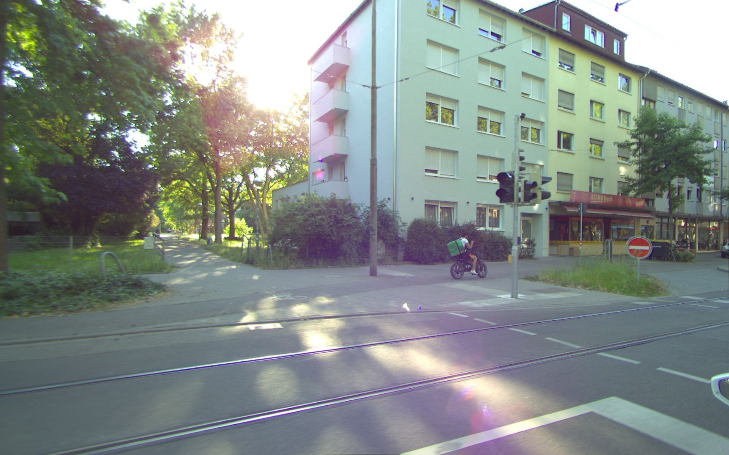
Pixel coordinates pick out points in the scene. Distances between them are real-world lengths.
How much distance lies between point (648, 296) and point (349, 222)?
11.3m

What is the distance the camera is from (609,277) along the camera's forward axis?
11.7m

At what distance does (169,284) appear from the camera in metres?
10.0

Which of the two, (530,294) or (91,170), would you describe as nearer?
(530,294)

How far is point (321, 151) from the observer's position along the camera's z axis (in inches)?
979

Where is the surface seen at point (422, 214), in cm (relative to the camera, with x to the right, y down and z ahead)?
(298, -84, 2030)

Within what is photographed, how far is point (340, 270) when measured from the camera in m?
13.9

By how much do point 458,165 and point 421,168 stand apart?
2.68 metres

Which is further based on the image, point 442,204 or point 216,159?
point 216,159

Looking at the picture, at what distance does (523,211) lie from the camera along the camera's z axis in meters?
25.7

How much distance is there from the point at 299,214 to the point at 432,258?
7.01m

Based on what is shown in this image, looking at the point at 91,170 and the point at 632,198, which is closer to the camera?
the point at 91,170

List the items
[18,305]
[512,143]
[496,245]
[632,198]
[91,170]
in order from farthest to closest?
[632,198] → [91,170] → [496,245] → [512,143] → [18,305]

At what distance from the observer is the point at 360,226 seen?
1803 cm

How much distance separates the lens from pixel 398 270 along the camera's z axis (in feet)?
47.1

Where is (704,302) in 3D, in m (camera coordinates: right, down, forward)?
(7.76, 1.60, 8.59)

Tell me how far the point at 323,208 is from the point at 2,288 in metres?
10.8

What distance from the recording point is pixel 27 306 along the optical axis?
6.90 metres

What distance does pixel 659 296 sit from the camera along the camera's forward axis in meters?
9.51

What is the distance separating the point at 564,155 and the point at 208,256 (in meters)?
24.4

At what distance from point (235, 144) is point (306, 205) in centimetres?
1933

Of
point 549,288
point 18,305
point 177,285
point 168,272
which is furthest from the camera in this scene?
point 168,272

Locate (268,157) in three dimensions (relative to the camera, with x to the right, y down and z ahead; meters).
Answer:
(-10.37, -7.37, 39.34)
